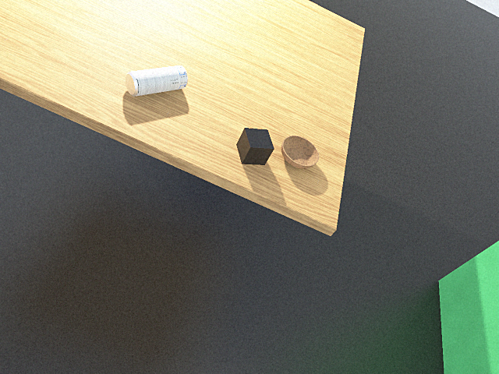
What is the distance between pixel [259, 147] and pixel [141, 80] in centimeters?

29cm

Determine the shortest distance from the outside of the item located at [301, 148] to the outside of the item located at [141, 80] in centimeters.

26cm

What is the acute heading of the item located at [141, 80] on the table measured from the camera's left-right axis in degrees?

35 degrees

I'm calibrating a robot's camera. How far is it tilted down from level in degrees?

47 degrees

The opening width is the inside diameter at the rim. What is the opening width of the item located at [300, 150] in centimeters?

9cm

